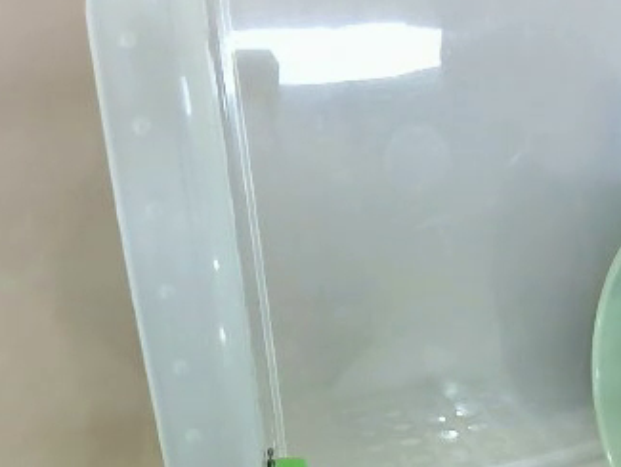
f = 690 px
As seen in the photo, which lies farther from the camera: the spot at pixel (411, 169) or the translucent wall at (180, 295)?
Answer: The spot at pixel (411, 169) is the farther one.
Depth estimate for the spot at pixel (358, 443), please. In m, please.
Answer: Estimated at 0.200m.
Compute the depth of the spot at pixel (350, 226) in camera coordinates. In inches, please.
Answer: It's roughly 7.3in from the lens.
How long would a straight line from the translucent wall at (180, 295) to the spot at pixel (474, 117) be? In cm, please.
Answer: approx 12.2cm
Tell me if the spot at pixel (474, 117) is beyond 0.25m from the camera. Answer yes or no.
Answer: No.
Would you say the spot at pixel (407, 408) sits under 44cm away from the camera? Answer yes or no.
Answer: Yes.
